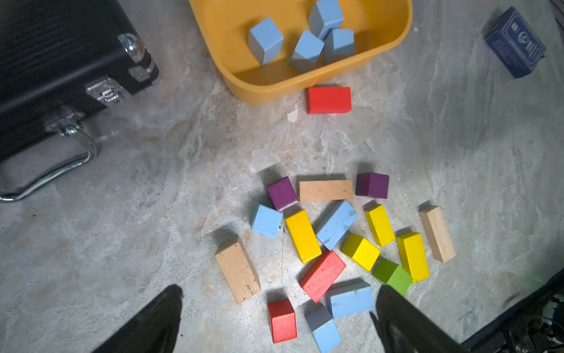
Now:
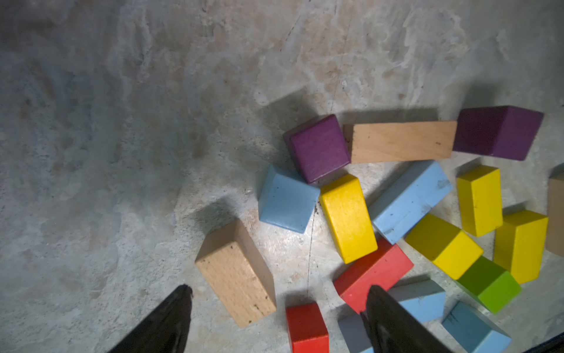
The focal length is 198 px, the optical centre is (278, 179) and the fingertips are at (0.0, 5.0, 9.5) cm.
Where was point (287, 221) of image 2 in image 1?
[266, 230]
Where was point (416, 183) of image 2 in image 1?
[336, 212]
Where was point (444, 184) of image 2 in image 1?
[353, 213]
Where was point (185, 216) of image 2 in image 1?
[207, 234]
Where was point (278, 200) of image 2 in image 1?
[261, 218]
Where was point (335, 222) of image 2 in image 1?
[294, 235]
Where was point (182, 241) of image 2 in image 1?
[203, 251]
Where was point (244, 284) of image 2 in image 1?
[241, 270]
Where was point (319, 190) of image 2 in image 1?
[282, 214]
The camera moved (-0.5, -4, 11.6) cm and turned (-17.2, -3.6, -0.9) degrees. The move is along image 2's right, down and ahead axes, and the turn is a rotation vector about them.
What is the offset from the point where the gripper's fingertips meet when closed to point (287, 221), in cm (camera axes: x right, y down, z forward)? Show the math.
Match in image 1: (266, 230)
Lens distortion: small, but non-square pixels can throw off triangulation
Depth by eye ≈ 12.3 cm
Right of the camera ≈ 0.6 cm
Down from the camera ≈ 2.4 cm
From the fingertips = (right, down, depth) − fingertips = (0.6, 2.4, 12.3) − (0.0, 5.0, 9.5) = (0.6, -2.6, 2.8) cm
If I closed now, would that point be between the fingertips? no
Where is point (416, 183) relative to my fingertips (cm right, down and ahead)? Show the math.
Match in image 1: (336, 212)
Lens distortion: small
With the camera's turn undone = (336, 212) rotated by (17.2, 3.6, 0.9) degrees = (349, 153)
Shift in x = 349 − 416 = -67 px
Pixels from centre = 349 − 278 = 71 px
Depth = (focal length × move right − pixels from centre × move ahead) / shift = (198 × (-0.5) − 71 × 11.6) / (-67) = (-99 − 823.6) / (-67) = -922.6 / (-67) = 13.8 cm
Right of the camera = (x − centre x) × depth / focal length = (416 − 278) × 13.8 / 198 = 9.6 cm
Down from the camera = (y − centre y) × depth / focal length = (183 − 179) × 13.8 / 198 = 0.3 cm
From the fingertips = (right, down, depth) − fingertips = (9.6, 0.3, 13.8) − (0.0, 5.0, 9.5) = (9.6, -4.7, 4.3) cm
If I closed now, would that point be between the fingertips? no
